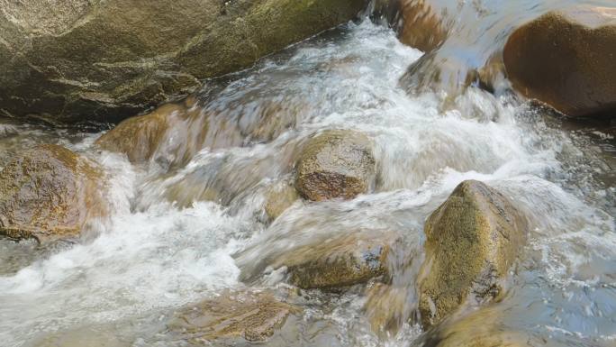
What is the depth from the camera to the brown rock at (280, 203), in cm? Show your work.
Opposite edges: (265, 212), (294, 187)
Physical size parallel to the image plane ≈ 32.0 cm
Size in pixels = √((294 − 265)² + (212 − 187)²) = 38 px
Focal length ≈ 570 px
Depth = focal length × physical size ÷ size in pixels = 570 × 32.0 ÷ 38 = 480.0 cm
